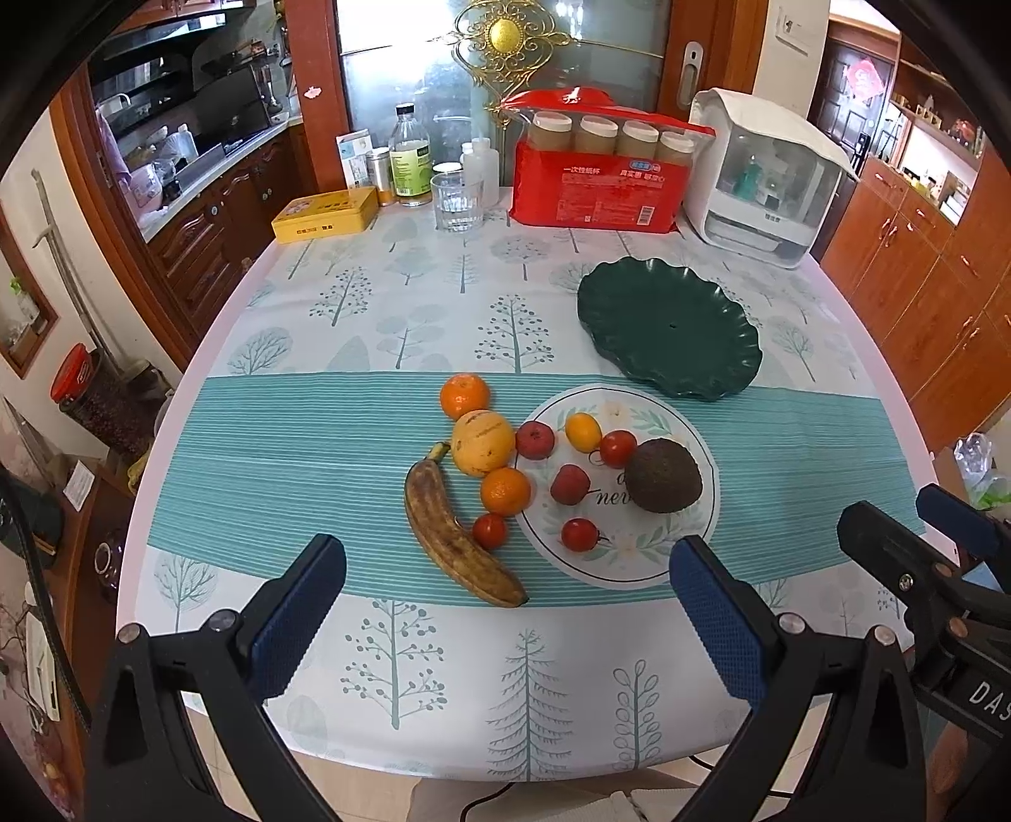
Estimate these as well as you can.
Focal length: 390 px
Passing an item from the spot of the larger yellow-orange fruit @ (482, 443) to the spot of the dark avocado @ (661, 472), which image direction does it move: right or left?
Right
To make the dark avocado @ (661, 472) bump the larger yellow-orange fruit @ (482, 443) by a sideways shove, should the shove go rightward or leftward, as the camera sees it?
Leftward
